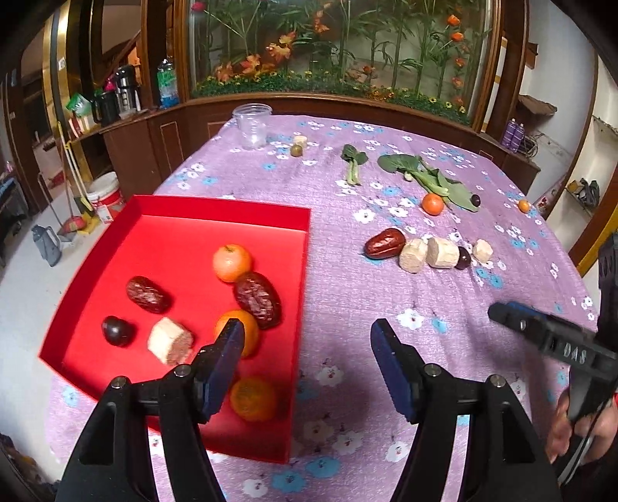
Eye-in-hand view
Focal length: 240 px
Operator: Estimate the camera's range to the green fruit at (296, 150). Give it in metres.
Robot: 0.405 m.
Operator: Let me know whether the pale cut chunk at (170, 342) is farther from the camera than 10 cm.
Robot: Yep.
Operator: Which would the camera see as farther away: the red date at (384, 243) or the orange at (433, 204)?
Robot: The orange.
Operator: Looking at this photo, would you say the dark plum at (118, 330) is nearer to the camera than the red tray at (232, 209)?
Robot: Yep.
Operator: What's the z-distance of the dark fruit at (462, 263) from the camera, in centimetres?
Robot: 24.1 cm.
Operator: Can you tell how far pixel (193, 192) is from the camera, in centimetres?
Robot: 32.5 cm.
